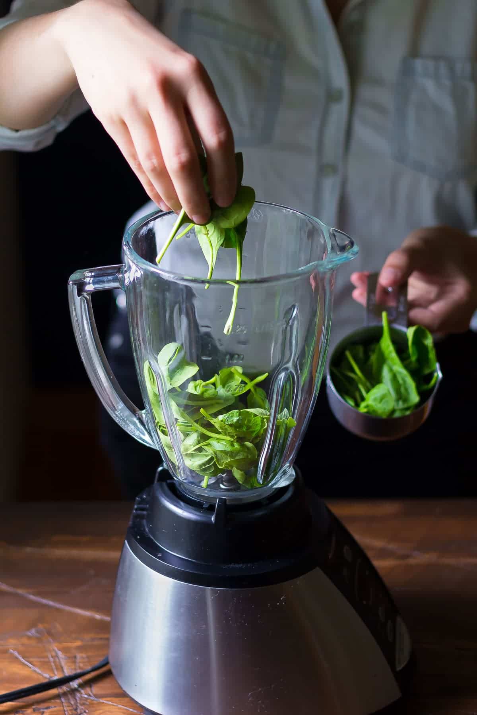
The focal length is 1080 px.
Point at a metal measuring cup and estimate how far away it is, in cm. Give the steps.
Location: (367, 336)
Endpoints: (375, 440), (377, 275)
Apparent size = sqrt((377 - 375)^2 + (440 - 275)^2) = 165 px
True size: about 12.1 cm
Distance from the camera = focal length * true size / apparent size = 1080 * 12.1 / 165 = 79.2 cm
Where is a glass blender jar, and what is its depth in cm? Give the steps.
Location: (219, 345)
Endpoints: (195, 495), (257, 201)
Apparent size = sqrt((257 - 195)^2 + (495 - 201)^2) = 300 px
True size: about 17.8 cm
Distance from the camera = focal length * true size / apparent size = 1080 * 17.8 / 300 = 64.1 cm
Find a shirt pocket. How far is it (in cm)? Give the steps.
Location: (239, 72)
Endpoints: (194, 10), (272, 138)
Apparent size = sqrt((272 - 194)^2 + (138 - 10)^2) = 150 px
True size: about 13.3 cm
Distance from the camera = focal length * true size / apparent size = 1080 * 13.3 / 150 = 95.8 cm
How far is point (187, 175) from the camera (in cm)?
57.6
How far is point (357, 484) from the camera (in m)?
1.038
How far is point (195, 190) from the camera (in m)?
0.581
